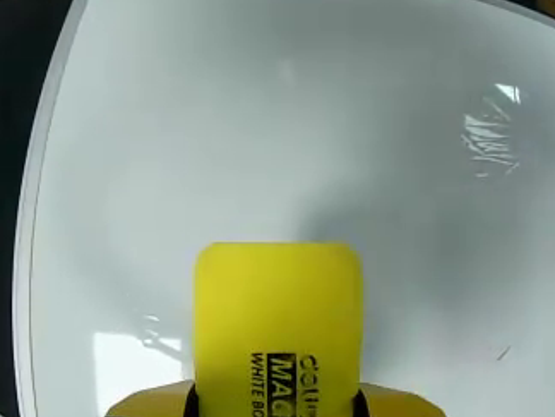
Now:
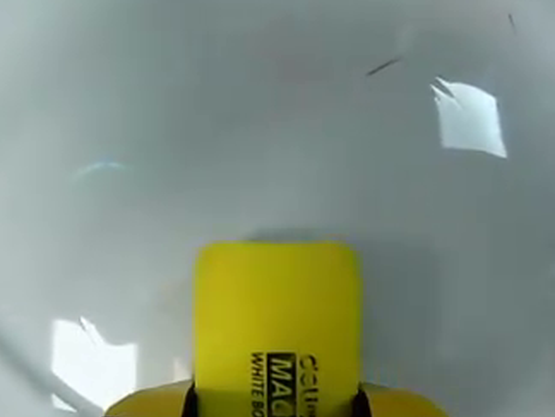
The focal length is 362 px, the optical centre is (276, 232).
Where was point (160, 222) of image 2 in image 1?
out of view
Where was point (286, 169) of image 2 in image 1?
out of view
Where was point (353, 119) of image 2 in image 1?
[485, 396]
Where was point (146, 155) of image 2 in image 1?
out of view
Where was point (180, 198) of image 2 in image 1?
out of view
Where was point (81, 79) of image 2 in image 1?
hidden
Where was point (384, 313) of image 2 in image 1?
out of view
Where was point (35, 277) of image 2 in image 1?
out of view
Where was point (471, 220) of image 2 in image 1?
out of view
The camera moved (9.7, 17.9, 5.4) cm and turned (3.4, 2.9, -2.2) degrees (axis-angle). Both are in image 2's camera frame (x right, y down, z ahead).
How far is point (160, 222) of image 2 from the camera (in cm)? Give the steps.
Same point in image 1: out of view, so can't triangulate
Depth ≈ 13.2 cm
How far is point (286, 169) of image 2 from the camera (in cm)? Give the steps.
Same point in image 1: out of view, so can't triangulate
Depth ≈ 14.0 cm
